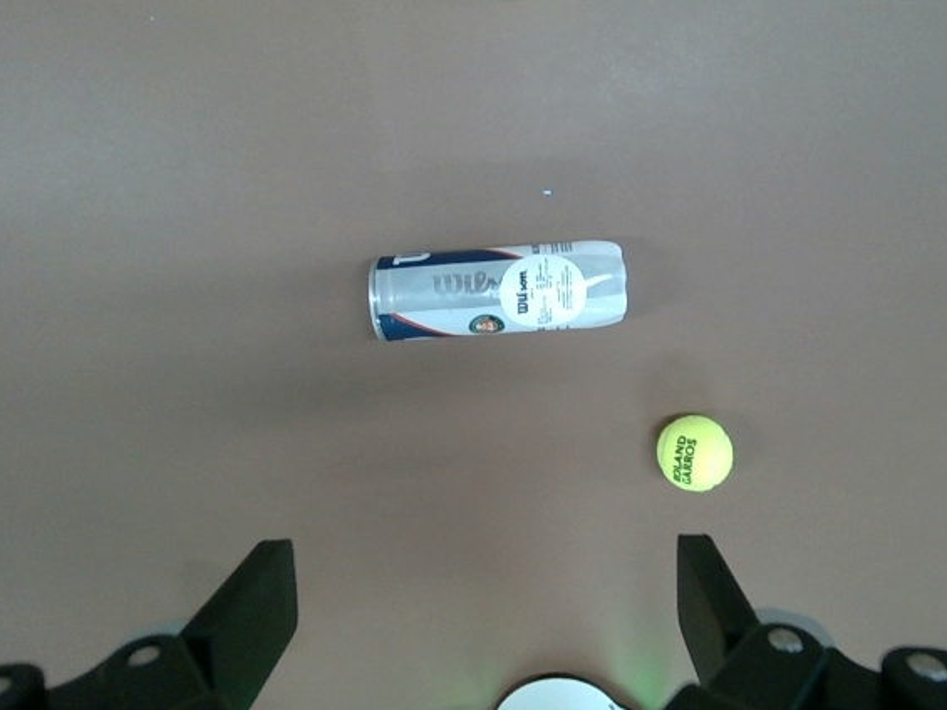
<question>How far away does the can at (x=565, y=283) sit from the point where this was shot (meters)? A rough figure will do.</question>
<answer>0.53 m</answer>
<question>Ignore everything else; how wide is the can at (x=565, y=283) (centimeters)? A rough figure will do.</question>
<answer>7 cm</answer>
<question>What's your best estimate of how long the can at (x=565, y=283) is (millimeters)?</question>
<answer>210 mm</answer>
